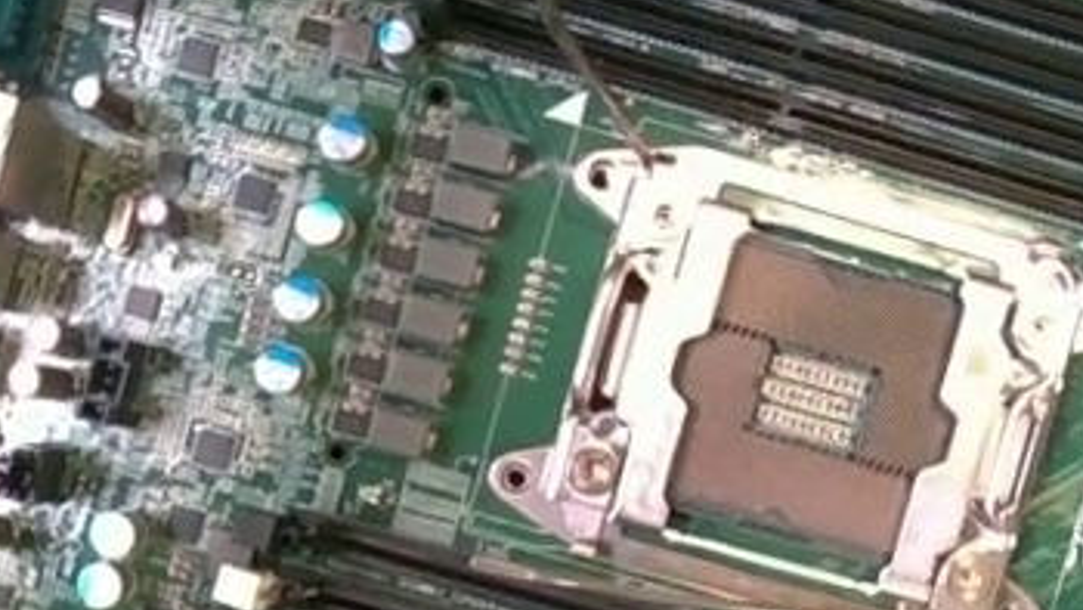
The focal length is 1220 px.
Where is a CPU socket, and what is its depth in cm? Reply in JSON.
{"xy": [821, 373], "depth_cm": 22.1}
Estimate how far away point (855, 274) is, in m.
0.22
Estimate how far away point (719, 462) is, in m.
0.22
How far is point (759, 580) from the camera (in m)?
0.22
